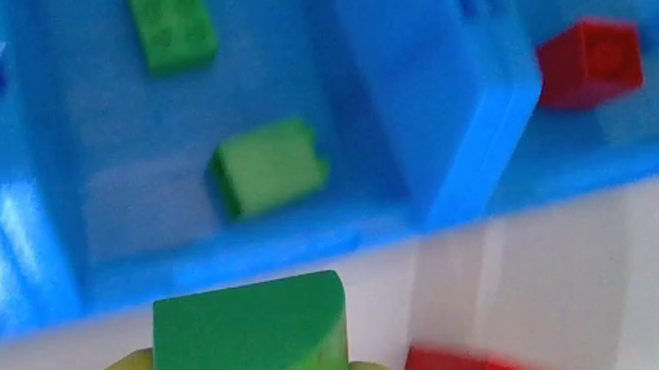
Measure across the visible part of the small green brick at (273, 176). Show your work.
Physical span: about 3.3 cm
Endpoints: (254, 130), (285, 204)
Apparent span = sqrt((285 - 254)^2 + (204 - 130)^2) = 80 px
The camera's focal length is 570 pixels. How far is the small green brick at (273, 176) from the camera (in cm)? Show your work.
Distance from the camera = focal length * physical span / apparent span = 570 * 3.3 / 80 = 23.5 cm
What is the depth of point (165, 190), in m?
0.256
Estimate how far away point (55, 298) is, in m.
0.175
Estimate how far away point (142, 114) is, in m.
0.261
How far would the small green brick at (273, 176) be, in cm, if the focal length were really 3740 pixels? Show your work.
Distance from the camera = focal length * physical span / apparent span = 3740 * 3.3 / 80 = 154.3 cm
